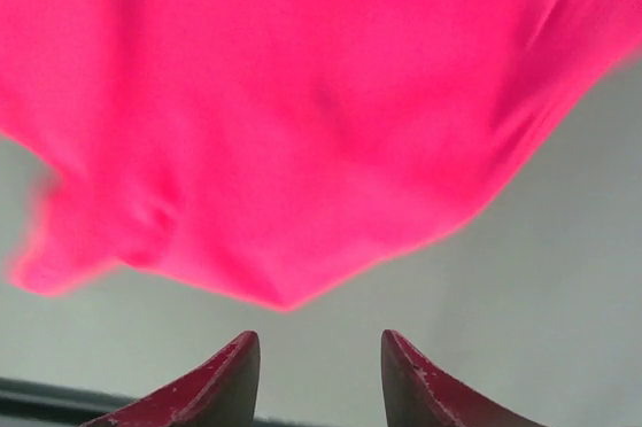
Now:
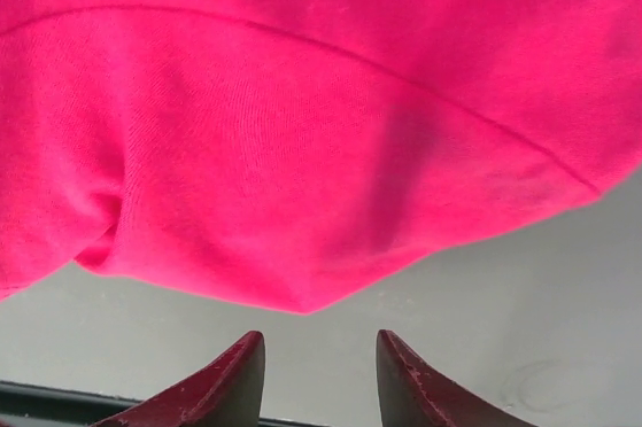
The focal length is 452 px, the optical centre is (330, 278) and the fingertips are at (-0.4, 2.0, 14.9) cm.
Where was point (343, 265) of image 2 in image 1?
[316, 267]
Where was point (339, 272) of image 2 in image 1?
[313, 272]
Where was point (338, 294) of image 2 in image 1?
[313, 291]
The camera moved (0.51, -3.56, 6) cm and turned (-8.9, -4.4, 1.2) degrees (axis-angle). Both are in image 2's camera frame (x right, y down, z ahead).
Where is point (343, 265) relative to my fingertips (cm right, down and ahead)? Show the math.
In image 1: (316, 267)
Lens distortion: small
With the camera's turn undone = (316, 267) rotated by (8.9, 4.4, -1.2) degrees = (350, 196)
Parallax in y = 196 - 265 = -69 px
Pixels from centre = 196 - 278 = -82 px
Depth = (focal length × move down - pixels from centre × move ahead) / parallax = (452 × (-3.56) - (-82) × 6) / (-69) = (-1609.12 - (-492)) / (-69) = -1117.12 / (-69) = 16.2 cm
Right of the camera = (x - centre x) × depth / focal length = (343 - 330) × 16.2 / 452 = 0.5 cm
Down from the camera = (y - centre y) × depth / focal length = (265 - 278) × 16.2 / 452 = -0.5 cm
From the fingertips = (right, down, depth) - fingertips = (0.5, -0.5, 16.2) - (-0.4, 2.0, 14.9) = (0.9, -2.5, 1.3) cm
Is that point where the fingertips would close? no
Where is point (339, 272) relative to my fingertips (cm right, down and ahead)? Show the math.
In image 1: (313, 272)
Lens distortion: small
With the camera's turn undone = (313, 272) rotated by (8.9, 4.4, -1.2) degrees = (347, 201)
Parallax in y = 201 - 272 = -71 px
Pixels from centre = 201 - 278 = -77 px
Depth = (focal length × move down - pixels from centre × move ahead) / parallax = (452 × (-3.56) - (-77) × 6) / (-71) = (-1609.12 - (-462)) / (-71) = -1147.12 / (-71) = 16.2 cm
Right of the camera = (x - centre x) × depth / focal length = (339 - 330) × 16.2 / 452 = 0.3 cm
Down from the camera = (y - centre y) × depth / focal length = (272 - 278) × 16.2 / 452 = -0.2 cm
From the fingertips = (right, down, depth) - fingertips = (0.3, -0.2, 16.2) - (-0.4, 2.0, 14.9) = (0.7, -2.2, 1.3) cm
Is that point where the fingertips would close? no
